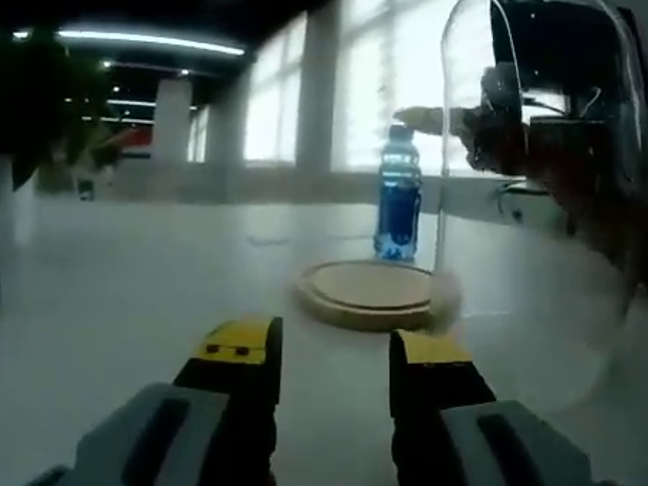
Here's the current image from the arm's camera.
is the point at (433, 86) nearer to camera compared to the point at (315, 302)
Reply YES or NO. NO.
In this picture, how far from the camera is the point at (283, 88) in cm? Somewhere near 328.3 cm.
what's the real distance the point at (315, 302) to the point at (290, 450)
In cm, please. Straight line: 16.2 cm.
In this picture, how far from the camera is the point at (155, 266) in cm? The camera is 35.3 cm from the point at (155, 266).
